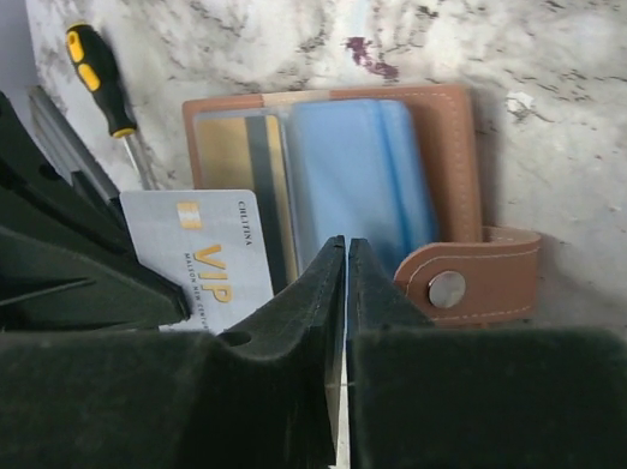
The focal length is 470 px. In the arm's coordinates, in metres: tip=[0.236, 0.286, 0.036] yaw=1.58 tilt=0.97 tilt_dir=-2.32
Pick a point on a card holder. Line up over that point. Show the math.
Card holder: at (473, 277)
Where the gripper would land: (398, 231)
Error right in the image ~ 0.047 m
Error up in the image ~ 0.007 m, ignoring height (the point only appears below the landing spot because of the viewpoint)
Image right, in the arm's axes = (cos(yaw), sin(yaw)) = (cos(1.58), sin(1.58)) = (-0.009, 1.000)
Image up, in the arm's axes = (-sin(yaw), cos(yaw)) = (-1.000, -0.009)
Move = error right * image right + error up * image up = 0.047 * (-0.009, 1.000) + 0.007 * (-1.000, -0.009) = (-0.007, 0.047) m
New position = tip + move = (0.236, 0.286) + (-0.007, 0.047) = (0.229, 0.333) m
Distance to move = sqrt((-0.007)**2 + 0.047**2) = 0.048 m
Lined up already (within 0.02 m)? 0.048 >= 0.02, so no
